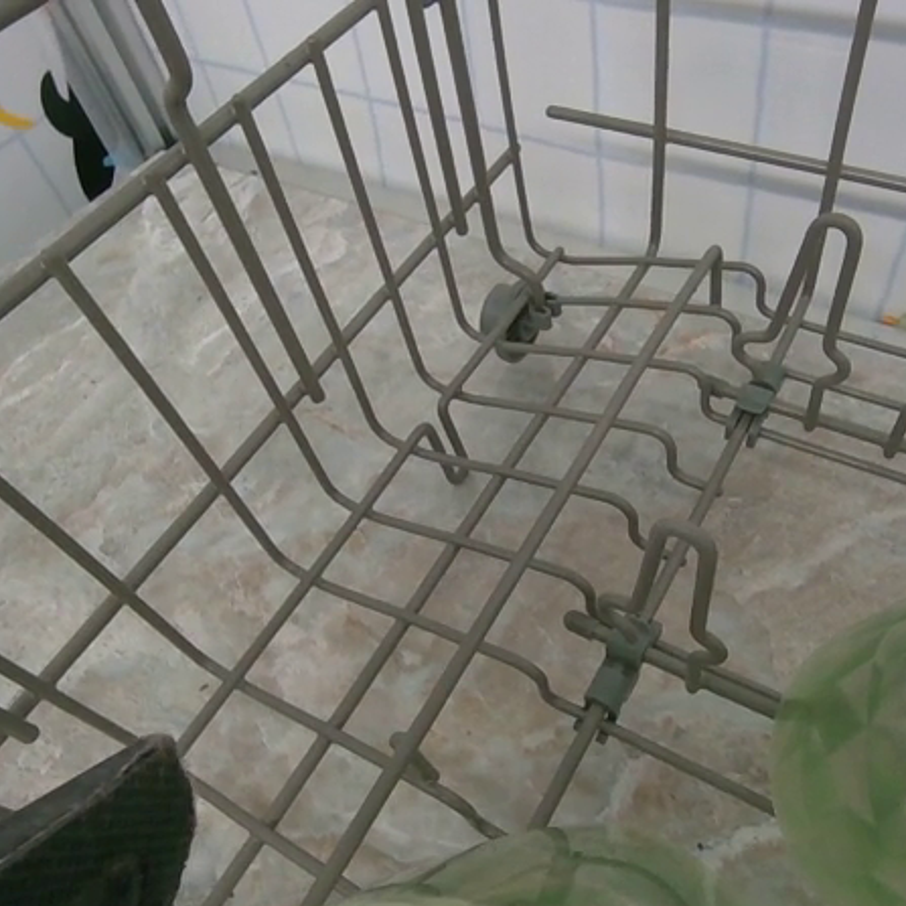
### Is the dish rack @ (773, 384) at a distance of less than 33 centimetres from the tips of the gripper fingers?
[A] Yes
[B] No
A

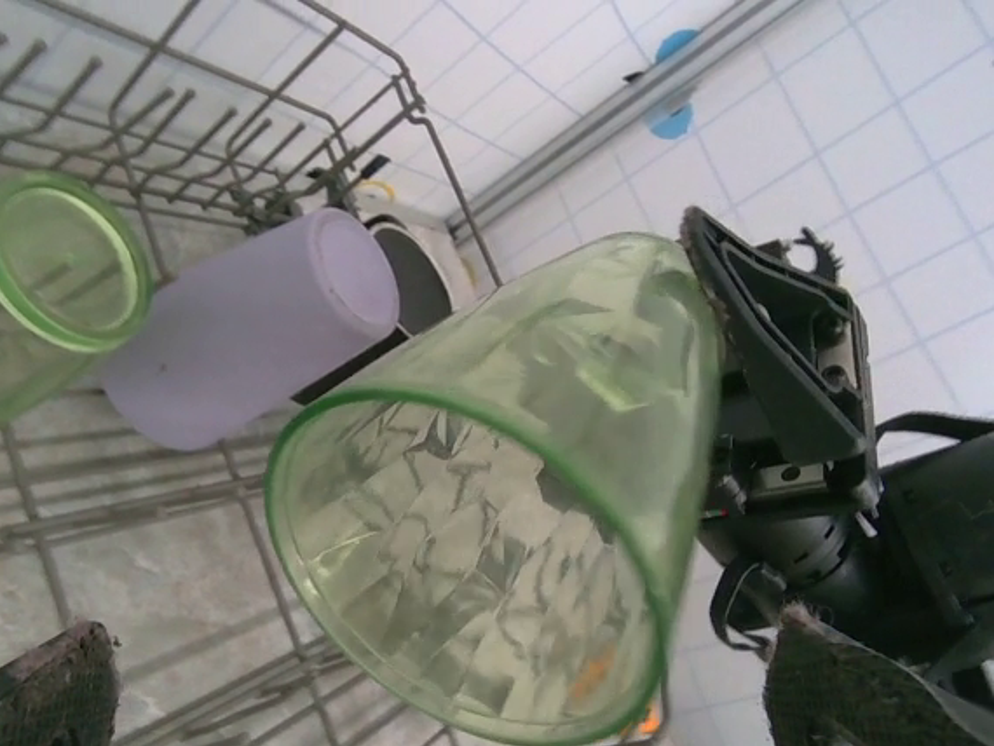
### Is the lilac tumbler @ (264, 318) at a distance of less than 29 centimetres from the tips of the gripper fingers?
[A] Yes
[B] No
A

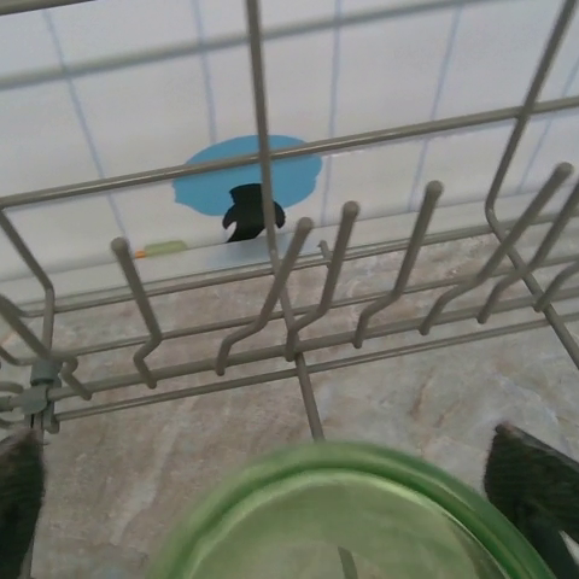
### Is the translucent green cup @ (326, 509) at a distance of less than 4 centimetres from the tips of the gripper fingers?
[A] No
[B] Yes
B

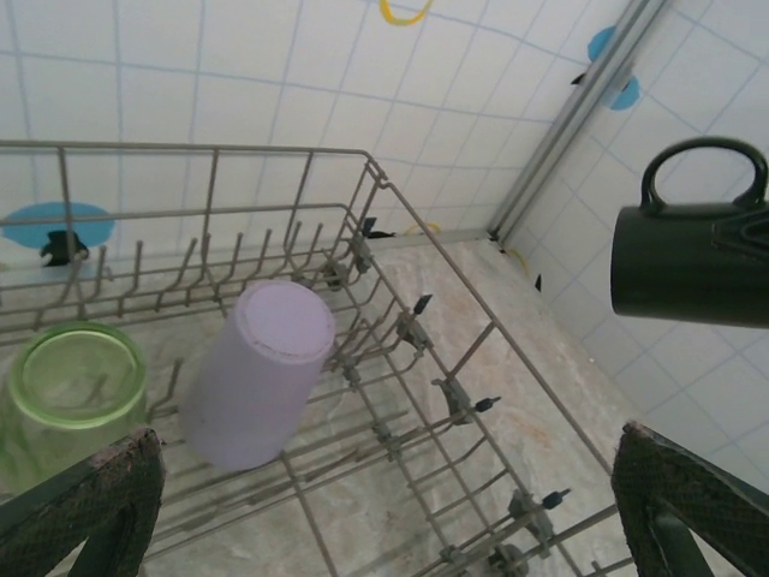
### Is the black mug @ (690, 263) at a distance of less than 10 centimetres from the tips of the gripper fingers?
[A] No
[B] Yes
A

